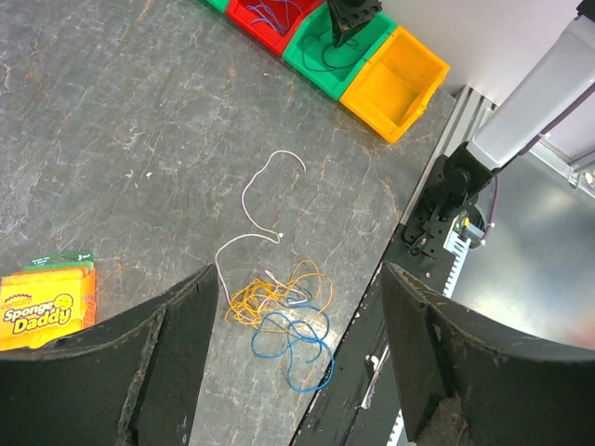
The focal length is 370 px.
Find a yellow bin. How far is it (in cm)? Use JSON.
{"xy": [389, 93], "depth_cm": 68.8}
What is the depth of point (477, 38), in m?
0.681
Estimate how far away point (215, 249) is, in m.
0.499
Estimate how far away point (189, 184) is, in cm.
51.9
